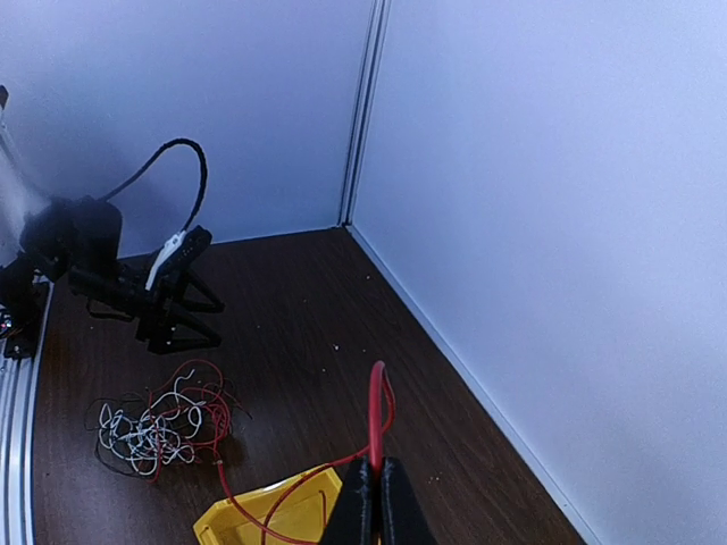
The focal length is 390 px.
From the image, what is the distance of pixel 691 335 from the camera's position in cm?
31.2

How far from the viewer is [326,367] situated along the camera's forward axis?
61.4cm

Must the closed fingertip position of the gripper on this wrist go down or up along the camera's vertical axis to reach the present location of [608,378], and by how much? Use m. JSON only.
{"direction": "down", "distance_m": 0.084}

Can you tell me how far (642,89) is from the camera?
1.040ft

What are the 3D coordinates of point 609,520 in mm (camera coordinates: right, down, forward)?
(346, 360, 397)

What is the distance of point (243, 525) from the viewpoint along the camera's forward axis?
0.381 metres

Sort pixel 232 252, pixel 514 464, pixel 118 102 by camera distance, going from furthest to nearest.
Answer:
pixel 232 252 > pixel 118 102 > pixel 514 464

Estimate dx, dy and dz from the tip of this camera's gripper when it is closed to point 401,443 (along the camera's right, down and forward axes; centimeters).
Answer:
(4.6, 19.8, 43.0)

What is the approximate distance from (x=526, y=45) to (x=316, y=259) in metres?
0.596

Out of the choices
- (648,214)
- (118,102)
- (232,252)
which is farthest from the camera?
(232,252)

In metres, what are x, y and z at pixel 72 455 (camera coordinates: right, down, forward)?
(-0.414, 0.259, 0.382)

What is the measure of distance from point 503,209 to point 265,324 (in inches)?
17.48

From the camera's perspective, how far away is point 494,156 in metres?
0.544

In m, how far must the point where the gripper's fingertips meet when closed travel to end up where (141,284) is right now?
0.407

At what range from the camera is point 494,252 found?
57.7cm

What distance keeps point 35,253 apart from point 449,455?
1.942 feet

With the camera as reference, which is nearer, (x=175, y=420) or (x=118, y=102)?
(x=175, y=420)

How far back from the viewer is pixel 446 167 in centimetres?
64.4

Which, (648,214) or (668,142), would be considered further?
(648,214)

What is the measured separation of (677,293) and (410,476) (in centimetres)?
41.1

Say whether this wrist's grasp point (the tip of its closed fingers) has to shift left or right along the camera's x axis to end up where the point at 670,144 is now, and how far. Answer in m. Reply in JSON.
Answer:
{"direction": "right", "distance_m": 0.316}

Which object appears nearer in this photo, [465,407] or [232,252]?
[465,407]

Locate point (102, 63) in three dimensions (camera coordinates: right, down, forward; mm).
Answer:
(-497, -387, 526)

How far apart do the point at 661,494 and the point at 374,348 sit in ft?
1.694

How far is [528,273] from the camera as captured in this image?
52.1cm

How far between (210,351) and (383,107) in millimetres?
603

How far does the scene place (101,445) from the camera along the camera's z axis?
41.1cm
